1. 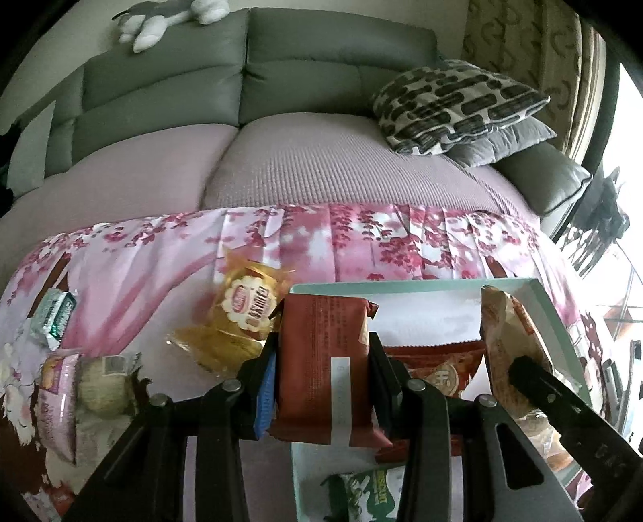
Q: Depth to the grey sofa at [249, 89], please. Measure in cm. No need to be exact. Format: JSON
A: {"result_cm": 63}
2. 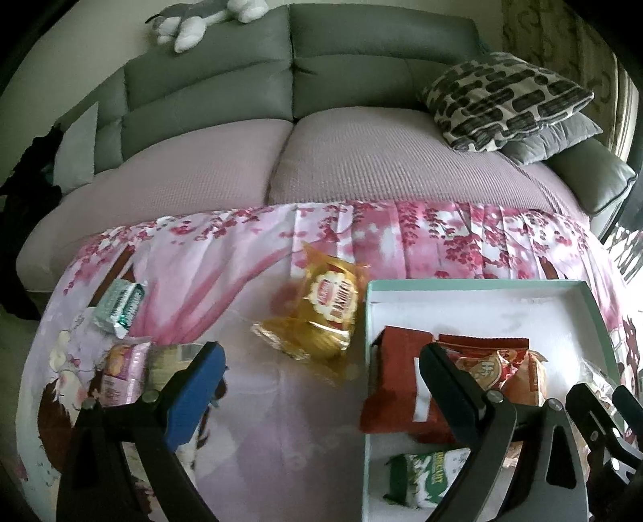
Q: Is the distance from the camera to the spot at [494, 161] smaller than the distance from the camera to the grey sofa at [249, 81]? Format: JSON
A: {"result": true}
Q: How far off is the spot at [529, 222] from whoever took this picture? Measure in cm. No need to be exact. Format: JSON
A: {"result_cm": 27}
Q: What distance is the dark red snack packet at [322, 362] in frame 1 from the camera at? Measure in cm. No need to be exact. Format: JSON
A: {"result_cm": 10}
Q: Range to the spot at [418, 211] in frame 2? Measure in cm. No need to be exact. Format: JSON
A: {"result_cm": 29}
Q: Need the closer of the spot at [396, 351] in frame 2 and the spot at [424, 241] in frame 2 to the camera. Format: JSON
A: {"result": "spot at [396, 351] in frame 2"}
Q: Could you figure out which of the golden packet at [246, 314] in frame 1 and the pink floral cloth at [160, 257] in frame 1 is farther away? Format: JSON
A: {"result": "pink floral cloth"}
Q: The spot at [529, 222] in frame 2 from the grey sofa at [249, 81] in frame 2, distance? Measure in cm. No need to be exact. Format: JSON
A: {"result_cm": 90}
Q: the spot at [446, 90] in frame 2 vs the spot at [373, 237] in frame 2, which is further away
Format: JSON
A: {"result": "spot at [446, 90] in frame 2"}
